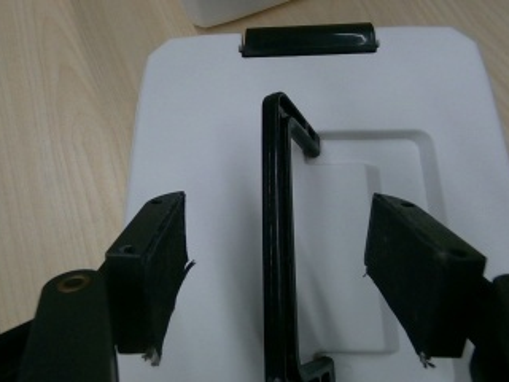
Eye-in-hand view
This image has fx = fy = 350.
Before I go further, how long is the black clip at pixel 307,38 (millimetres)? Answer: I make the black clip at pixel 307,38 about 68 mm.
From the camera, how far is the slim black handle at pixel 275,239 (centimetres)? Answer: Roughly 11 cm from the viewpoint.
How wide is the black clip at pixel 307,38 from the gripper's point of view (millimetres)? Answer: My estimate is 16 mm.
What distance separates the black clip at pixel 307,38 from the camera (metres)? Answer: 0.18 m, roughly.
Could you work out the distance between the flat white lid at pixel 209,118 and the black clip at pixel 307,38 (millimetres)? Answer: Best guess: 67 mm.
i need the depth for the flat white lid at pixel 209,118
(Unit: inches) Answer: Estimated at 7 in.
